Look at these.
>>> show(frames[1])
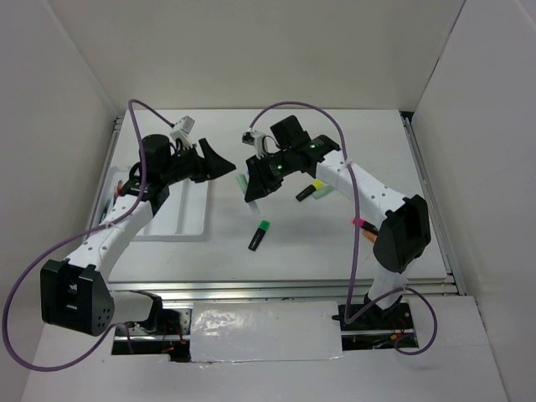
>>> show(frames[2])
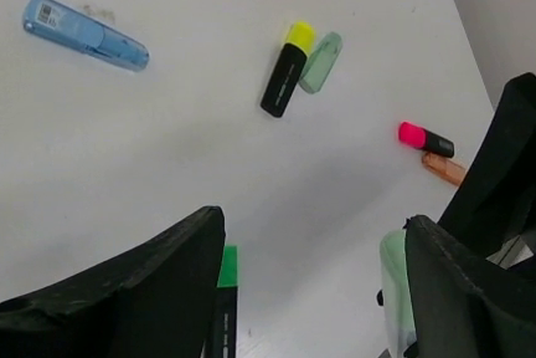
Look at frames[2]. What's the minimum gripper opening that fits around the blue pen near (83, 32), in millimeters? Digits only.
26
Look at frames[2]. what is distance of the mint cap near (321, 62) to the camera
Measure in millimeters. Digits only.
501
